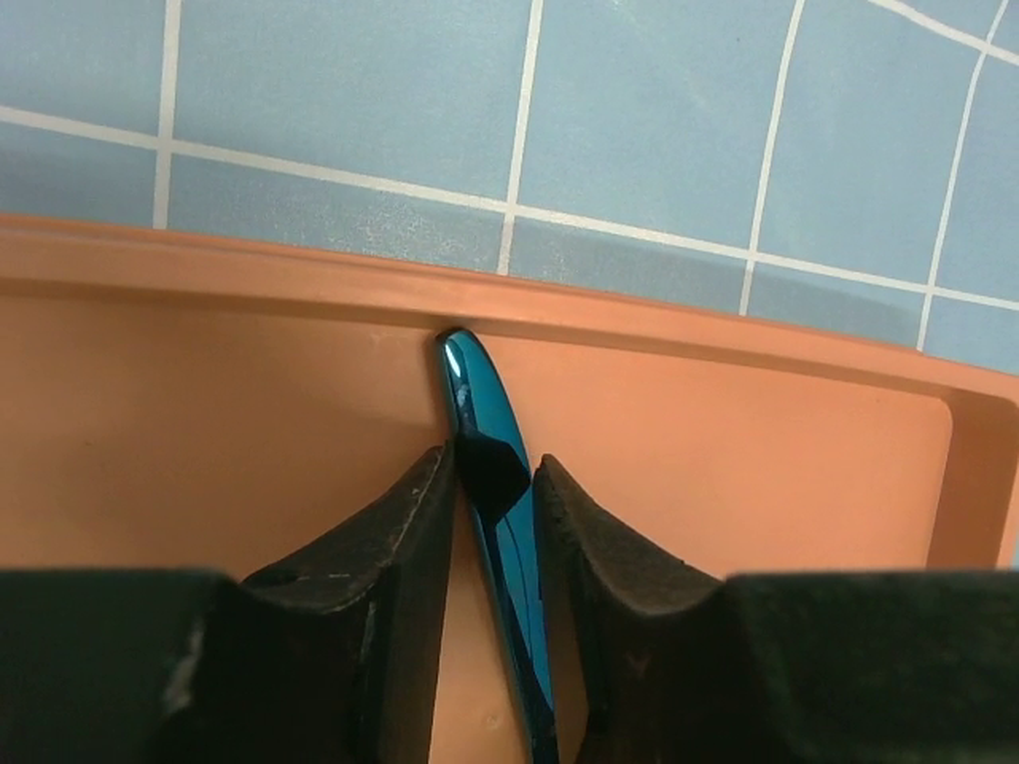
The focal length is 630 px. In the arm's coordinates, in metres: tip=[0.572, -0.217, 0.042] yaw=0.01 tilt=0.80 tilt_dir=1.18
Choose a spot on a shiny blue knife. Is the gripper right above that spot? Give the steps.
Shiny blue knife: pixel (494, 470)
Spot straight below the gripper: (490, 465)
Error right in the image ≈ 0.000 m
Error up in the image ≈ -0.001 m
Image right, in the arm's axes = (cos(yaw), sin(yaw)) = (cos(0.01), sin(0.01)) = (1.000, 0.010)
Image up, in the arm's axes = (-sin(yaw), cos(yaw)) = (-0.010, 1.000)
Move = error right * image right + error up * image up = 0.000 * (1.000, 0.010) + (-0.001) * (-0.010, 1.000) = (0.000, -0.001) m
Goal = tip + move = (0.572, -0.217) + (0.000, -0.001) = (0.572, -0.218) m
Distance to move = sqrt(0.000^2 + (-0.001)^2) = 0.001 m
Lined up (within 0.02 m)? 0.001 < 0.02, so yes
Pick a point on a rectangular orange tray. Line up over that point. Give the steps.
Rectangular orange tray: pixel (210, 397)
Spot straight below the gripper: (490, 465)
Error right in the image ≈ -0.061 m
Error up in the image ≈ 0.019 m
Image right, in the arm's axes = (cos(yaw), sin(yaw)) = (cos(0.01), sin(0.01)) = (1.000, 0.010)
Image up, in the arm's axes = (-sin(yaw), cos(yaw)) = (-0.010, 1.000)
Move = error right * image right + error up * image up = -0.061 * (1.000, 0.010) + 0.019 * (-0.010, 1.000) = (-0.061, 0.018) m
Goal = tip + move = (0.572, -0.217) + (-0.061, 0.018) = (0.511, -0.199) m
Distance to move = sqrt((-0.061)^2 + 0.018^2) = 0.064 m
Lined up already (within 0.02 m)? 0.064 >= 0.02, so no
